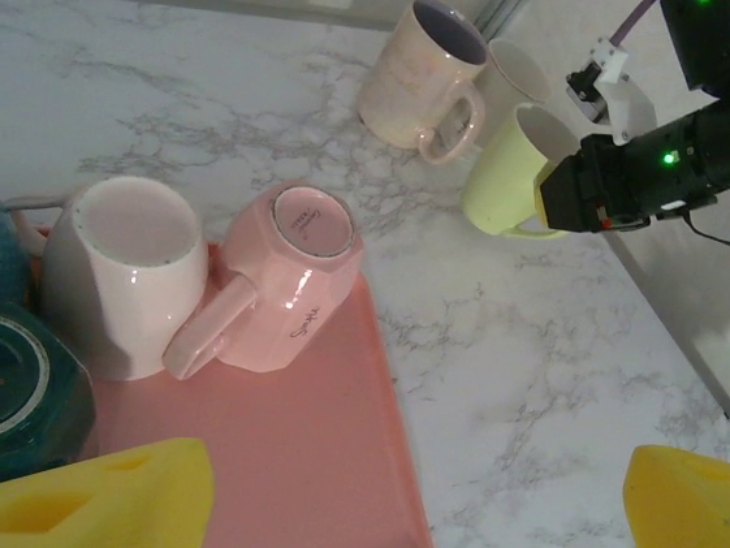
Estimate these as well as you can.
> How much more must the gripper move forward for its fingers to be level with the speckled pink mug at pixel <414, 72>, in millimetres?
~429 millimetres
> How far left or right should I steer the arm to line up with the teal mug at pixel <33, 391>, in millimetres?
132 millimetres to the left
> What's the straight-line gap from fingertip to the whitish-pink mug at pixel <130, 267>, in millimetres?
~181 millimetres
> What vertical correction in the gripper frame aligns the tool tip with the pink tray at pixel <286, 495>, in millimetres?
176 millimetres down
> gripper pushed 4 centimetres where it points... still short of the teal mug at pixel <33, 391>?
yes
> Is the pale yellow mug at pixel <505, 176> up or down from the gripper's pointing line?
down
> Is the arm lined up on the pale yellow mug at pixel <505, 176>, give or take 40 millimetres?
no
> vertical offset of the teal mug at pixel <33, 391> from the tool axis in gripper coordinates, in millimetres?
36 millimetres down
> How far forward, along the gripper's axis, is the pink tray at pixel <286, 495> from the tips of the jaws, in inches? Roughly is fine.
~6 inches
